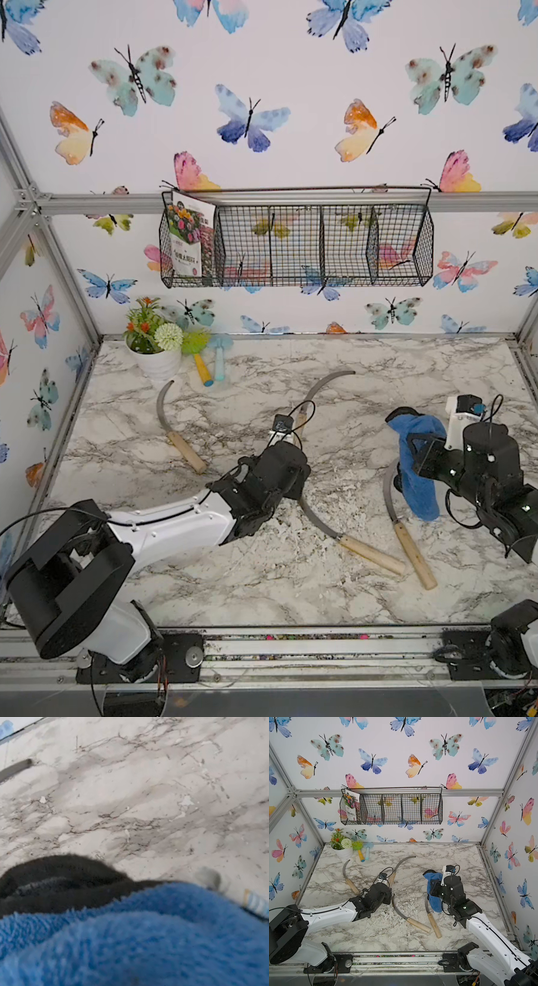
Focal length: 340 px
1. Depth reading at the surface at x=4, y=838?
16.4 inches
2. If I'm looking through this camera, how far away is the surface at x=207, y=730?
15.6 inches
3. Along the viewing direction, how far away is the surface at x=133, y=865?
13.4 inches
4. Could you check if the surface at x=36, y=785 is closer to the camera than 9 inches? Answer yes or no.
no
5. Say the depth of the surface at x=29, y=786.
17.7 inches
